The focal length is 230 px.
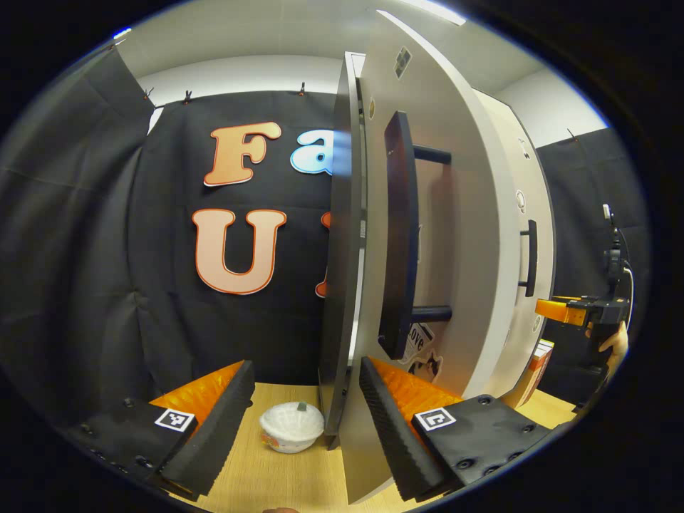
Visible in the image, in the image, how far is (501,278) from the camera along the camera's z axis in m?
0.094

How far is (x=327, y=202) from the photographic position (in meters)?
0.719

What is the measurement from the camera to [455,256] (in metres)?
0.136

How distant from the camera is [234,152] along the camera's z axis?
646 millimetres

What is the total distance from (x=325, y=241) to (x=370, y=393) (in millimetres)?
634

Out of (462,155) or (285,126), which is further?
(285,126)

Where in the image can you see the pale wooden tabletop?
(278, 477)

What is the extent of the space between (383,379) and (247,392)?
0.087 m

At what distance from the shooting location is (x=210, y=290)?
0.650 meters

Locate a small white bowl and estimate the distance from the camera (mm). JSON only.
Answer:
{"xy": [291, 427], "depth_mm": 335}

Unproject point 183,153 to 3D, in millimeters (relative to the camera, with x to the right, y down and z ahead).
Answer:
(-555, -435, 597)

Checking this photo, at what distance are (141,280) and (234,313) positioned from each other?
0.347m

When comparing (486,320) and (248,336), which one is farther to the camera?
(248,336)

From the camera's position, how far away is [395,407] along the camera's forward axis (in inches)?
3.31

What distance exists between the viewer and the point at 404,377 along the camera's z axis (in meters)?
0.115

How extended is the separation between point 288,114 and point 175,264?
2.519 feet

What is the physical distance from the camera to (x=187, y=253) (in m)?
0.624

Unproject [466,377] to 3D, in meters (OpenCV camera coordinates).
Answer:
(0.076, 0.077, 0.100)
